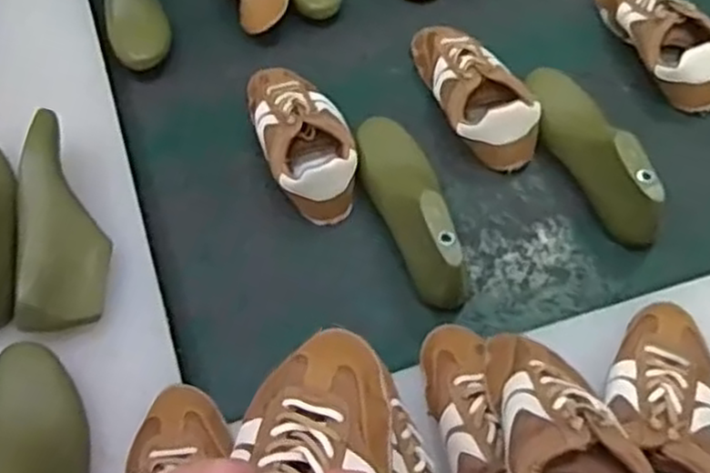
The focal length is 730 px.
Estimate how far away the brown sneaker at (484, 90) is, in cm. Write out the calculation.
Edges: (417, 31), (532, 157)
True size across the view ~ 21.5 cm
Size in pixels = sqrt((532 - 417)**2 + (157 - 31)**2) = 171 px
Depth = focal length * true size / size in pixels = 730 * 21.5 / 171 = 91.8 cm
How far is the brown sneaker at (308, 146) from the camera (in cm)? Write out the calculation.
Edges: (275, 67), (336, 223)
True size across the view ~ 20.3 cm
Size in pixels = sqrt((336 - 275)**2 + (223 - 67)**2) = 168 px
Depth = focal length * true size / size in pixels = 730 * 20.3 / 168 = 88.2 cm
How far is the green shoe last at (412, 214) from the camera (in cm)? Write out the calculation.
Edges: (368, 118), (461, 305)
True size across the view ~ 23.3 cm
Size in pixels = sqrt((461 - 368)**2 + (305 - 118)**2) = 209 px
Depth = focal length * true size / size in pixels = 730 * 23.3 / 209 = 81.4 cm
